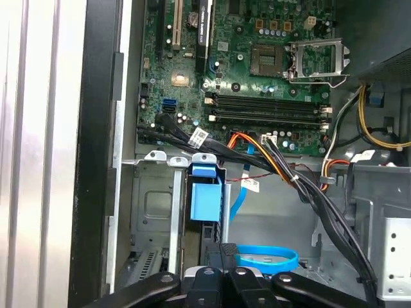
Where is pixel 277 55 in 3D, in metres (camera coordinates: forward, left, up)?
(0.327, -0.094, 0.130)

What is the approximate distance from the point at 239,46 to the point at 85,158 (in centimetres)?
24.9

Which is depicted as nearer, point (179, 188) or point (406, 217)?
point (179, 188)

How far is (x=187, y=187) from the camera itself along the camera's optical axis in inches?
7.24

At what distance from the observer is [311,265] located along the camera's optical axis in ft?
1.110

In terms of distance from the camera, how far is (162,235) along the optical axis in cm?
33.0

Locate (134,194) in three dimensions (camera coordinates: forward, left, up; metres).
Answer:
(0.329, 0.090, -0.049)

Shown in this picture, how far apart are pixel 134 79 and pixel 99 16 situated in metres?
0.125

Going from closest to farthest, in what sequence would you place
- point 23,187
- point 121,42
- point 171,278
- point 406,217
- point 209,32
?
point 171,278 < point 121,42 < point 406,217 < point 209,32 < point 23,187

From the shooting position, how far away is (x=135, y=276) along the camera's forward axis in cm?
24.6

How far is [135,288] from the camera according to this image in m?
0.098

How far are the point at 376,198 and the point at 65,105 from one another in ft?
1.222

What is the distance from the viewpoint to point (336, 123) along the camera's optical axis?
327 millimetres

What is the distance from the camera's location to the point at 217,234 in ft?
0.629

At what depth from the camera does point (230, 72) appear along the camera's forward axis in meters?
0.324

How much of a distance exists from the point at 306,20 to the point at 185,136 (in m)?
0.225

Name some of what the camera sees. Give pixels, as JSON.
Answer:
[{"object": "blue data cable", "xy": [267, 249]}]

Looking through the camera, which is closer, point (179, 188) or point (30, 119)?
point (179, 188)
